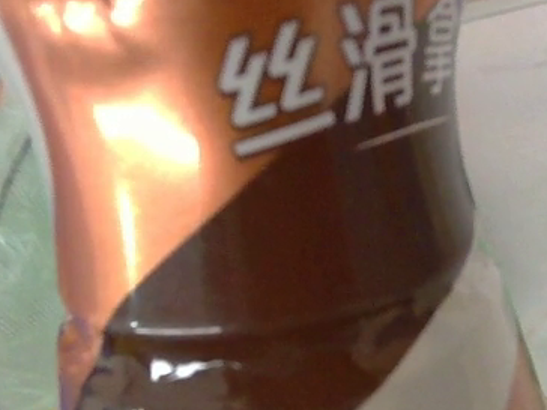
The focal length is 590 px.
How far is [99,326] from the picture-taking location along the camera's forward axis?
0.06 meters

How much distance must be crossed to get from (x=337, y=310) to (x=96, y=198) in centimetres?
2.6

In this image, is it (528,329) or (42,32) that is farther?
(528,329)

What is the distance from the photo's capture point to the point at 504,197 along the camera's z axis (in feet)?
1.56

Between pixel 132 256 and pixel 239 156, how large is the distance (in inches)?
0.58

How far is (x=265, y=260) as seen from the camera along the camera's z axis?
2.27 inches

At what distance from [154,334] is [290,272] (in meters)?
0.01

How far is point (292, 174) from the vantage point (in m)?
0.06

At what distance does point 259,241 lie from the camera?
5.8 centimetres

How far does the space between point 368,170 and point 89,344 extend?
0.112 ft

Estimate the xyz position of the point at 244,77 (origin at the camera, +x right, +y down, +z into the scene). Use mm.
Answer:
(-3, -12, 56)

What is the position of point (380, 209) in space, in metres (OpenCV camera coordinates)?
(0.011, 0.000, 0.060)

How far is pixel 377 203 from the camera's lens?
60 mm

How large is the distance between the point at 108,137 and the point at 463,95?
20.61 inches

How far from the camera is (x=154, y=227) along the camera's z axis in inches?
2.32

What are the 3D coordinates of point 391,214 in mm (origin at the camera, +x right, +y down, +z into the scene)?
(12, 1, 61)

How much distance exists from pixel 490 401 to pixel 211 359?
1.17 inches

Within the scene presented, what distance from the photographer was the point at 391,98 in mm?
60

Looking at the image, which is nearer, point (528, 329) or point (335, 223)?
point (335, 223)

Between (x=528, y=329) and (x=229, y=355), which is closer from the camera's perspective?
(x=229, y=355)

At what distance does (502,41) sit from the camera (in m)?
0.53
